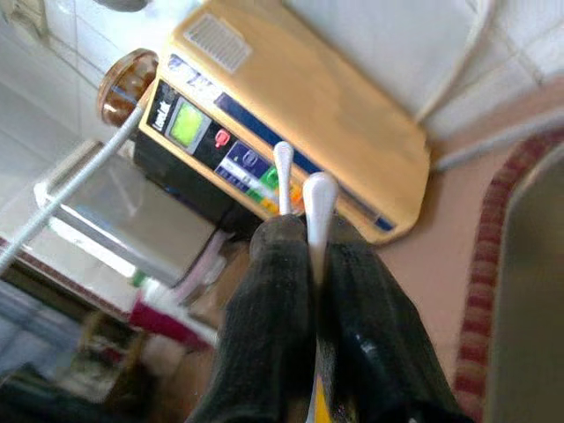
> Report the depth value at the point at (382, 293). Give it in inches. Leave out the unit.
2.5
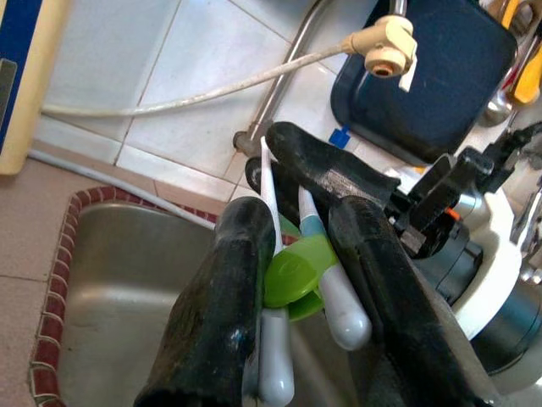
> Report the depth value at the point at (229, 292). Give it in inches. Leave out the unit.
2.4
